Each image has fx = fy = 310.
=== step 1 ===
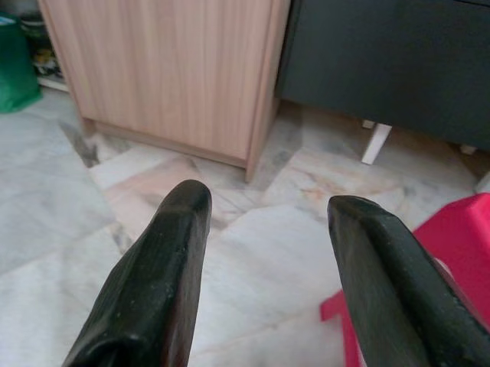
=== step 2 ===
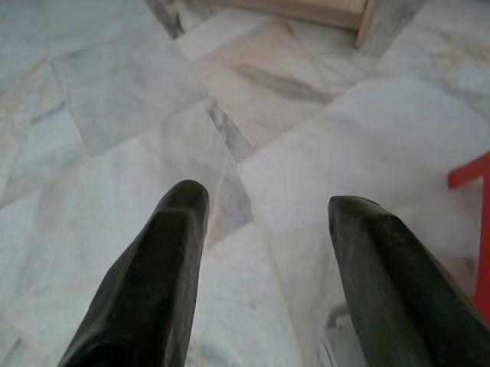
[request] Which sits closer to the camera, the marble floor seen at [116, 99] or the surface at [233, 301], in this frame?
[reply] Comparing the marble floor seen at [116, 99] with the surface at [233, 301], the nearer to the camera is the surface at [233, 301].
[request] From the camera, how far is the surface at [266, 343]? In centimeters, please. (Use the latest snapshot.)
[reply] The camera is separated from the surface at [266, 343] by 52.5 centimeters.
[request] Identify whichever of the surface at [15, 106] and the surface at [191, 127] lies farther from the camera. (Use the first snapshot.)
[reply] Between the surface at [191, 127] and the surface at [15, 106], the one that lies farther from the camera is the surface at [15, 106].
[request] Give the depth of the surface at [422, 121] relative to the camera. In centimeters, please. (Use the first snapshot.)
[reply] The distance from the camera to the surface at [422, 121] is 86.3 centimeters.
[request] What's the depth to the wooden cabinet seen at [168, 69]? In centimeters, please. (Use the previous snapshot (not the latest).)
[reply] The depth of the wooden cabinet seen at [168, 69] is 77.3 centimeters.
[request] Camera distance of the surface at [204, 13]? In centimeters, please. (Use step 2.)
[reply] The surface at [204, 13] has a depth from the camera of 88.1 centimeters.
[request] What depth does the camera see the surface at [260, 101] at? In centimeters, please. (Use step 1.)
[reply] The estimated depth of the surface at [260, 101] from the camera is 76.8 centimeters.
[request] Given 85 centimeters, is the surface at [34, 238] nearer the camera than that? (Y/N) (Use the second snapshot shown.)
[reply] Y.
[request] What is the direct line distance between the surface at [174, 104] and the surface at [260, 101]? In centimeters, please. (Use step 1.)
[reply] The actual distance between the surface at [174, 104] and the surface at [260, 101] is close to 24.0 centimeters.
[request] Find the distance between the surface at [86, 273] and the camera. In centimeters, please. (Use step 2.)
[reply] The surface at [86, 273] lies at roughly 60.7 centimeters from the camera.
